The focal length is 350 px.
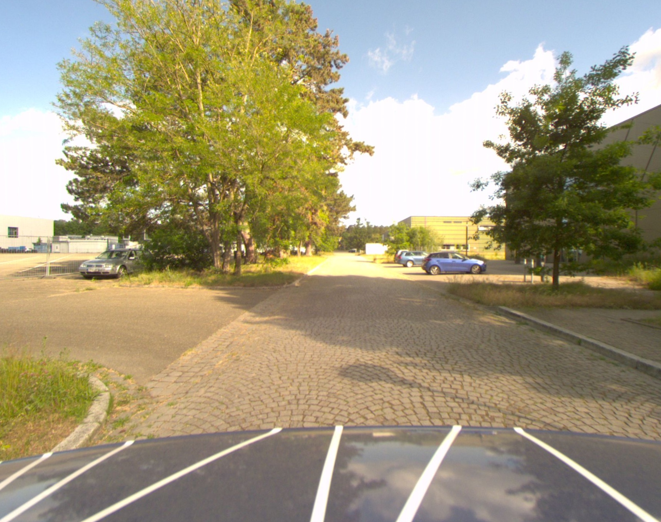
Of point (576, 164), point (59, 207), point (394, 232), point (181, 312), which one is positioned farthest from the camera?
point (394, 232)

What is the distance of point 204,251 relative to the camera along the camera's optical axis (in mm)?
17295

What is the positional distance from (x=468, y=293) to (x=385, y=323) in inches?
213

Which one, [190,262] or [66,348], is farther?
[190,262]

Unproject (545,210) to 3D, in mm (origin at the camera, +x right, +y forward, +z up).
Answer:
(5938, 9399, 1397)

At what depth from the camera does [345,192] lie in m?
46.0

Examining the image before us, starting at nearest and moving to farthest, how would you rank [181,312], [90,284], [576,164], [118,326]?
[118,326] → [181,312] → [576,164] → [90,284]

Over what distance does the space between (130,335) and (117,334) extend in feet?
0.77

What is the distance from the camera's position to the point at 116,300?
11.2 meters

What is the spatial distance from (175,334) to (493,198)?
33.7 feet

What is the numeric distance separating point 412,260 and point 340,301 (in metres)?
21.5

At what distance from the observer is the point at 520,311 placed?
28.6ft

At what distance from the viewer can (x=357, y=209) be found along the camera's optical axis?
55.2 m

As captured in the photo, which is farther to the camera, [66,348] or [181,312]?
[181,312]

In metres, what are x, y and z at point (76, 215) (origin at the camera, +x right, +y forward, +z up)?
(-14.11, 19.85, 2.55)

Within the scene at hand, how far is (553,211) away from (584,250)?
2.02m

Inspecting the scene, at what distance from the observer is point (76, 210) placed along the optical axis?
19.5 meters

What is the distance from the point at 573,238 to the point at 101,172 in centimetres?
2295

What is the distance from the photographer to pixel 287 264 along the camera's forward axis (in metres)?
25.6

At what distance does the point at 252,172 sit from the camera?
11.7 m

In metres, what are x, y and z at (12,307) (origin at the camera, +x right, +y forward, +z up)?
(-8.78, 9.97, -1.28)

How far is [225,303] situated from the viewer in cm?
1076
